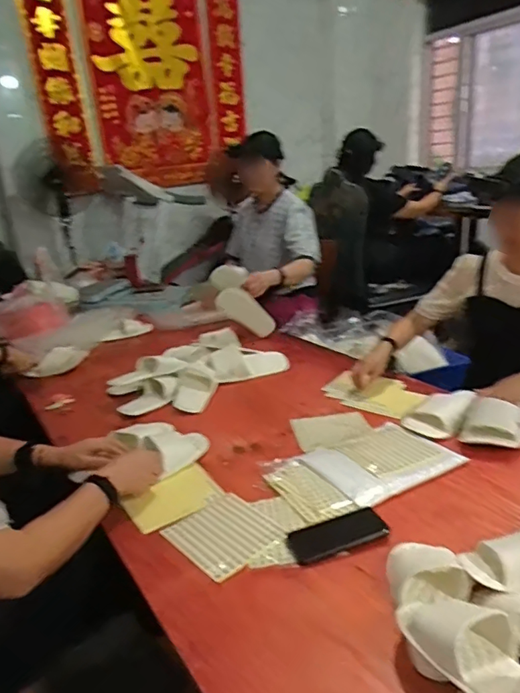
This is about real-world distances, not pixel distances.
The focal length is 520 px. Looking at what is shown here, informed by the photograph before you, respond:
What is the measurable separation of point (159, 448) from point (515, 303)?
0.95 meters

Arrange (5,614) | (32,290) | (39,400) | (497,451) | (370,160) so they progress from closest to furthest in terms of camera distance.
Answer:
(5,614), (497,451), (39,400), (32,290), (370,160)

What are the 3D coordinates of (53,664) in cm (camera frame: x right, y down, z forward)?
(-36.2, 55.9, 91.7)

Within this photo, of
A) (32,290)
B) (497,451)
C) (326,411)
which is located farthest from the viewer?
(32,290)

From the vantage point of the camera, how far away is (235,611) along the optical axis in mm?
740

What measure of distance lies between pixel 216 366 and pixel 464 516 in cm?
80.9

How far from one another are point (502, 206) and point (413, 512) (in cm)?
74.4

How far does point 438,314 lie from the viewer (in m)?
1.50

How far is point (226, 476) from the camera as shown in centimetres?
111.4

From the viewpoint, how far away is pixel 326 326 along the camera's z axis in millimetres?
2029

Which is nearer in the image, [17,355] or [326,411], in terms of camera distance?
[326,411]

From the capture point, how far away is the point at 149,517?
3.245 ft

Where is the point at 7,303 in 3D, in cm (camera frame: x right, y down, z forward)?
(-101.1, -17.3, 208.6)

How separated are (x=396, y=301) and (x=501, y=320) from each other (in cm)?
107.8

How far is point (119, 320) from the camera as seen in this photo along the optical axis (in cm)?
201.9

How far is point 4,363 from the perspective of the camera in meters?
1.59

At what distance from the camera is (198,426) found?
4.509 feet

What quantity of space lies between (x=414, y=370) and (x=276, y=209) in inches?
37.12

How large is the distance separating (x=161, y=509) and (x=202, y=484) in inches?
4.32

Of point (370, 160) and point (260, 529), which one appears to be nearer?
point (260, 529)

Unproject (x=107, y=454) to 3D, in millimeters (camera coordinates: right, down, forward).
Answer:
(-321, 226, 1099)

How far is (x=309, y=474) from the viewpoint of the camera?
40.63 inches

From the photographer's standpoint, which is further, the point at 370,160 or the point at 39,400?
the point at 370,160
